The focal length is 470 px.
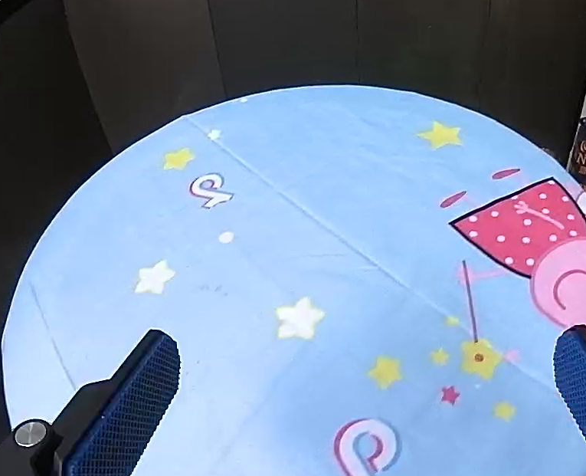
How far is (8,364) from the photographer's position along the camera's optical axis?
35.1 cm

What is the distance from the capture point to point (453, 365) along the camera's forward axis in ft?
0.992

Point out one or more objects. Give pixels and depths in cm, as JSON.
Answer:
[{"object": "table", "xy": [306, 230], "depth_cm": 41.5}]

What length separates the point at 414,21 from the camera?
91.0 centimetres

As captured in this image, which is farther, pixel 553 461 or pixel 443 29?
pixel 443 29

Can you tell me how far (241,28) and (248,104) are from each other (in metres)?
0.425

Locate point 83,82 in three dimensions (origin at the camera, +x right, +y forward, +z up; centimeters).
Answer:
(-49.3, 96.3, 34.1)

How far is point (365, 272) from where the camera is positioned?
1.223ft

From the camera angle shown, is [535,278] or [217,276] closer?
[535,278]

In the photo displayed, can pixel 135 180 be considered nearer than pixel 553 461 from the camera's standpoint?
No

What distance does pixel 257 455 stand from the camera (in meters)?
0.280

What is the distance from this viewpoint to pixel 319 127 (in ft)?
1.725

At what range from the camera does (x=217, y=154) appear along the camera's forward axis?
0.516 m

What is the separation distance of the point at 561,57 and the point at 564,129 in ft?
0.785

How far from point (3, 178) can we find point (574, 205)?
78.8 centimetres

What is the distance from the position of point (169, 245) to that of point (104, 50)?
71.8 cm

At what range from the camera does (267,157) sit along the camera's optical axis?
0.499 metres

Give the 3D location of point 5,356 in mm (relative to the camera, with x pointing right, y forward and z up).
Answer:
(-262, 357, -107)
